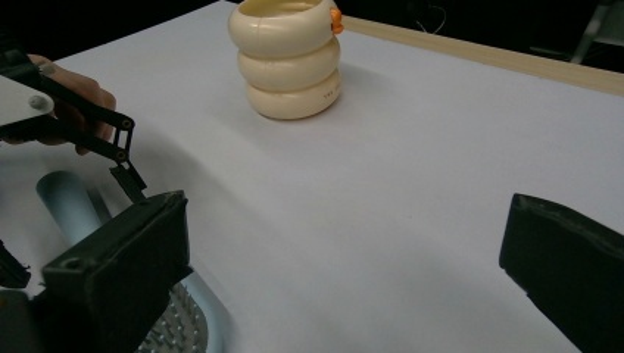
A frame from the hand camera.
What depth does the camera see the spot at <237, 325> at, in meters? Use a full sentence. The z-distance from the camera to the spot at <237, 325> is 0.185 m.
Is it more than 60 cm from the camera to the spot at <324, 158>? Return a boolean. False
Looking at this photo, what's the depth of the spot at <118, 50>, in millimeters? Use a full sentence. From the viewpoint of this photo, the spot at <118, 50> is 530 mm away.
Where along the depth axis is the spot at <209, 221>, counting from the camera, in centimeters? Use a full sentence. In this image, the depth of the spot at <209, 221> is roughly 24.4 cm.
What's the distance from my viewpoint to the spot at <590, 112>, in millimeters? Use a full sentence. The estimated depth of the spot at <590, 112> from the camera is 283 mm.
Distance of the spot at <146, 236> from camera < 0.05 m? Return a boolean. False
